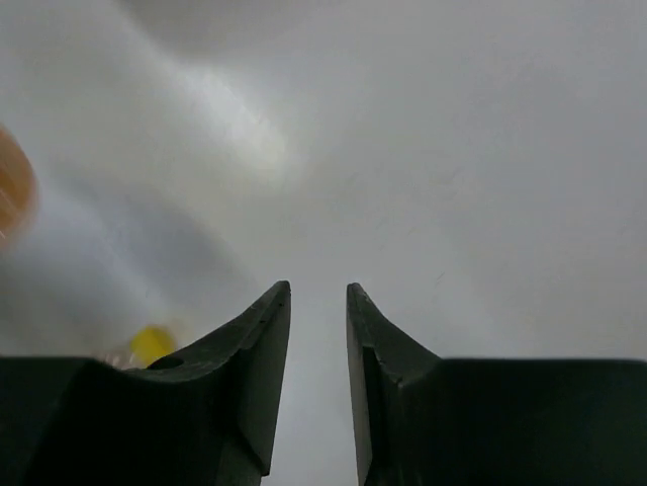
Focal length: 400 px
### How far away does pixel x=61, y=160 sit from the point where this was shot? Reply in plain English.
About 35.1 centimeters.

### Estimate the distance from the camera to pixel x=427, y=31. Reply in plain English.
Maybe 34.6 centimeters.

### depth of pixel x=613, y=192
Reply in plain English.
34.8 centimeters, roughly.

### How far apart, point to point, are pixel x=61, y=160 and pixel x=398, y=277? Reply in plain English.
31.9 centimeters

